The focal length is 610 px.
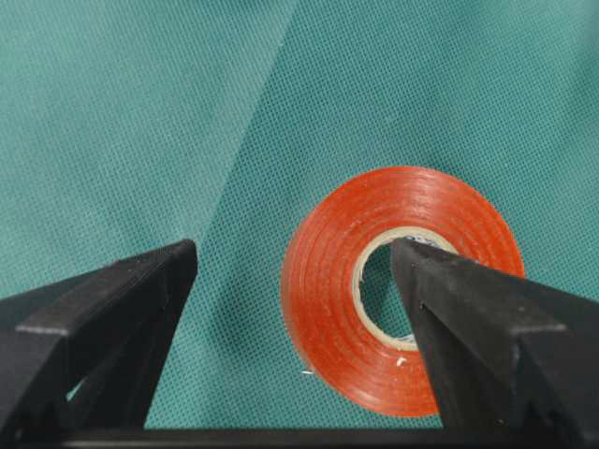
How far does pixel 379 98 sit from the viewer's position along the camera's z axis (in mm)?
208

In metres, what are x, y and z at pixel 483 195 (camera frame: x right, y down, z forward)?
(0.064, -0.013, 0.209)

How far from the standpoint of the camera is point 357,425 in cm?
19.2

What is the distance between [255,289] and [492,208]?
0.078 metres

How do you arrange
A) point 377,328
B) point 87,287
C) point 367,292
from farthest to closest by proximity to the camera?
point 367,292
point 377,328
point 87,287

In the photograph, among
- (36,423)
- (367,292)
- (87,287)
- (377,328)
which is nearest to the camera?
(36,423)

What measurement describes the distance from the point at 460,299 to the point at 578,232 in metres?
0.126

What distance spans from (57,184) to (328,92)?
0.304 feet

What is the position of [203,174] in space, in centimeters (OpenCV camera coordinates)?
(-3.0, -1.9, 19.5)

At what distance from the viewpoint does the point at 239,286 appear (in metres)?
0.192

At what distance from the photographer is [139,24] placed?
199mm

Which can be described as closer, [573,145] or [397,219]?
[397,219]

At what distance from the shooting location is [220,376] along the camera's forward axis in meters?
0.187

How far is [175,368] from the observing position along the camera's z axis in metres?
0.185

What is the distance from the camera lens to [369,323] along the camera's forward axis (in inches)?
6.99

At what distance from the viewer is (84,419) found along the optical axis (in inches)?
4.57

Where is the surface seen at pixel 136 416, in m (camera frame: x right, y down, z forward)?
(-0.031, 0.036, 0.119)

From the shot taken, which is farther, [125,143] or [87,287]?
[125,143]

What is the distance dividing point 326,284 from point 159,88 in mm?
84

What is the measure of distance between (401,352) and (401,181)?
5.1cm

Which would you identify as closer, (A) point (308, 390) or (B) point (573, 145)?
(A) point (308, 390)

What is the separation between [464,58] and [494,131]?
2.8cm

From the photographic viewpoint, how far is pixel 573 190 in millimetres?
214
